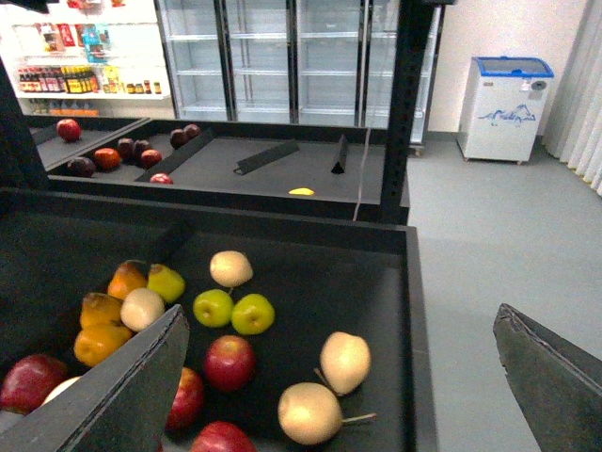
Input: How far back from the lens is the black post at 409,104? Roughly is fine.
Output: 31 inches
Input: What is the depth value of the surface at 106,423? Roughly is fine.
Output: 3 inches
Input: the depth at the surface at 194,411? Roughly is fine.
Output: 21 inches
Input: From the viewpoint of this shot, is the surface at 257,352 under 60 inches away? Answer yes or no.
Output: yes
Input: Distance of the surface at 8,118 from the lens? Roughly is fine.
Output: 42 inches
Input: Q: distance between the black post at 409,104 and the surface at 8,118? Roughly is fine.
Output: 44 inches
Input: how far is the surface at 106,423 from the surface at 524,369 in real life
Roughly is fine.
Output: 4 inches
